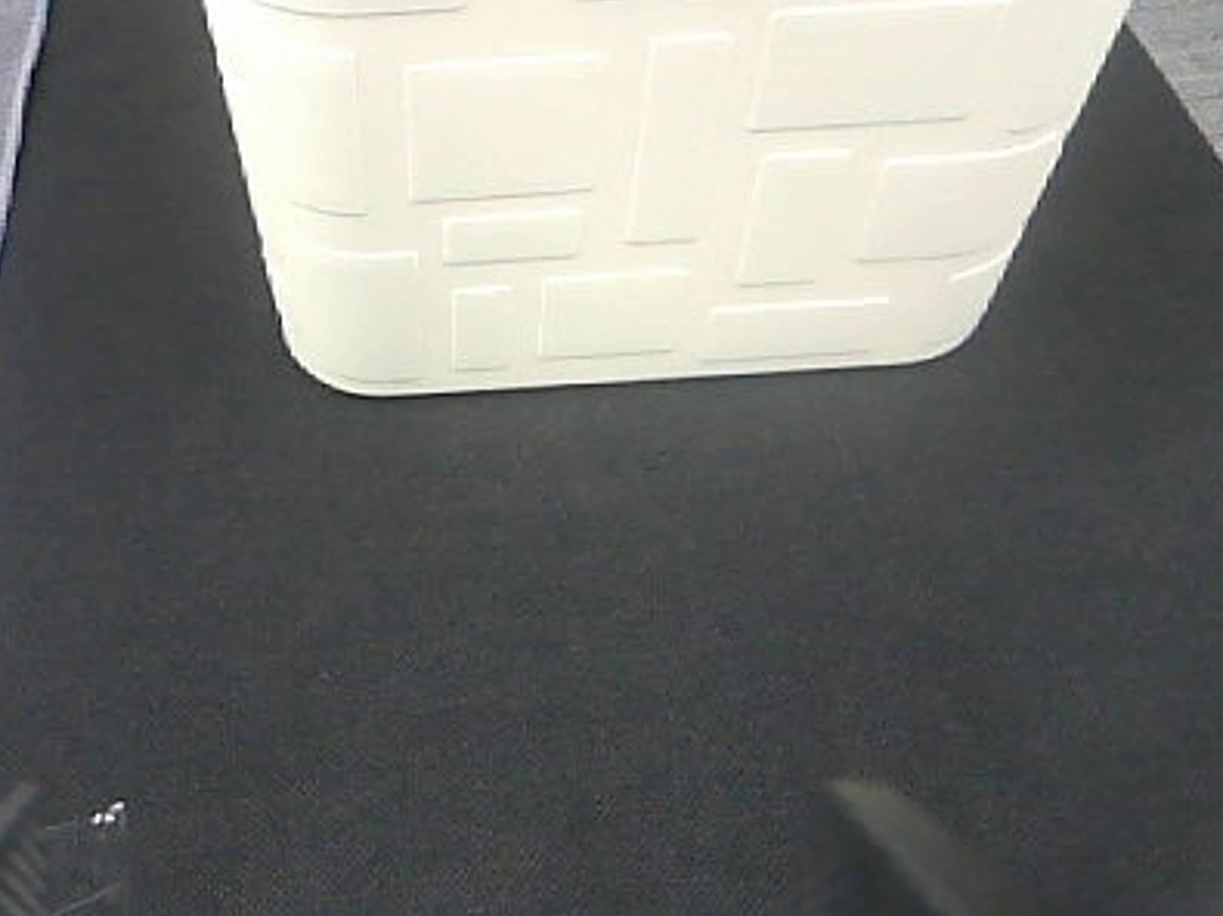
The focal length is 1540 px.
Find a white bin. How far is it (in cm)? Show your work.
Location: (614, 91)
Opposite edges: (230, 99), (1082, 99)
Size in pixels = 1082 - 230 = 852 px
True size ≈ 20.7 cm
Depth = focal length · true size / size in pixels = 1540 · 20.7 / 852 = 37.4 cm
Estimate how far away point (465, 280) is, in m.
0.420
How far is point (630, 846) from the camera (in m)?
0.375
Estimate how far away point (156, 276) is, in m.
0.495
